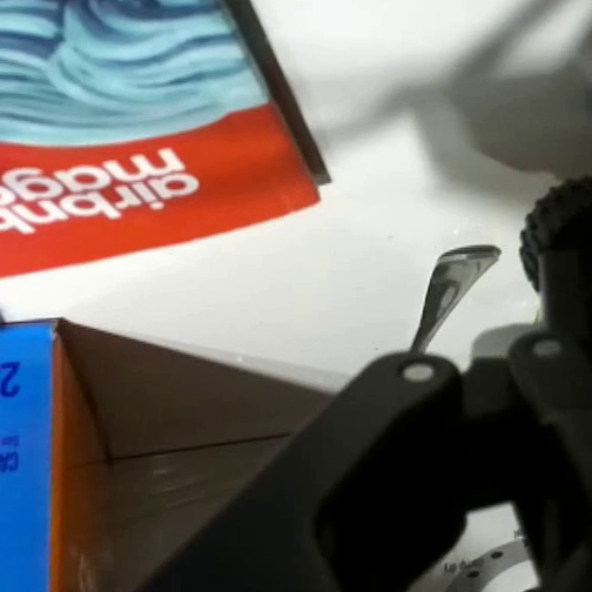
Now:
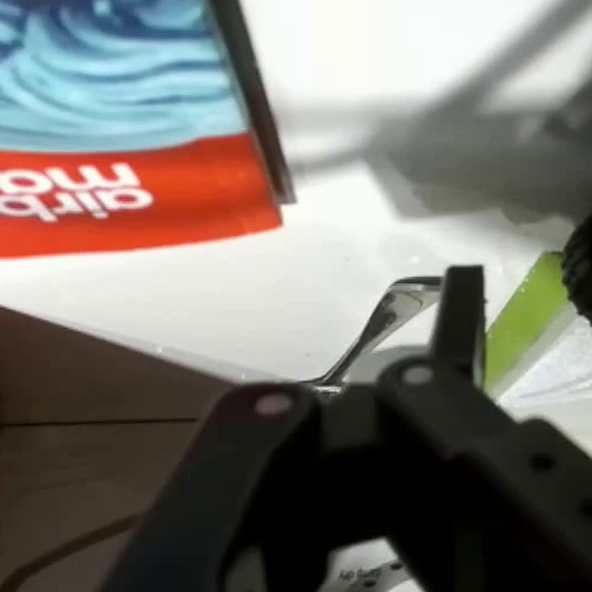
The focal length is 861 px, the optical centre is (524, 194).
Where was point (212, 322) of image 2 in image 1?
[281, 322]
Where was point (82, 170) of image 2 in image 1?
[134, 160]
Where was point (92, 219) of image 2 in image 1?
[150, 210]
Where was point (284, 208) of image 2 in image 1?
[321, 187]
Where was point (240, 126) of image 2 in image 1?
[261, 97]
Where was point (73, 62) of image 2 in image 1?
[107, 50]
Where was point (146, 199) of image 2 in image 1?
[193, 183]
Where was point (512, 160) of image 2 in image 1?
[519, 107]
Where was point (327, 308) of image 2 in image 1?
[383, 294]
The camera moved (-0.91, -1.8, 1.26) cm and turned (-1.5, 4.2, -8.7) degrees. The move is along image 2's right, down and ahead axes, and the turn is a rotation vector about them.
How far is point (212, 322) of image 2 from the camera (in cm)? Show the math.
Match in image 1: (281, 322)
Lens distortion: small
Corrected for the turn = (281, 322) rotated by (1.5, -4.2, 8.7) degrees = (197, 258)
Parallax in y = 258 − 322 = -64 px
Pixels from centre = 258 − 194 = 64 px
Depth = (focal length × move down − pixels from centre × move ahead) / parallax = (861 × (-1.8) − 64 × 1.26) / (-64) = (-1549.8 − 80.64) / (-64) = -1630.44 / (-64) = 25.5 cm
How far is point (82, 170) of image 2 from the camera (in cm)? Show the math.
Match in image 1: (134, 160)
Lens distortion: small
Corrected for the turn = (134, 160) rotated by (1.5, -4.2, 8.7) degrees = (66, 70)
Parallax in y = 70 − 170 = -100 px
Pixels from centre = 70 − 194 = -124 px
Depth = (focal length × move down − pixels from centre × move ahead) / parallax = (861 × (-1.8) − (-124) × 1.26) / (-100) = (-1549.8 − (-156.24)) / (-100) = -1393.56 / (-100) = 13.9 cm
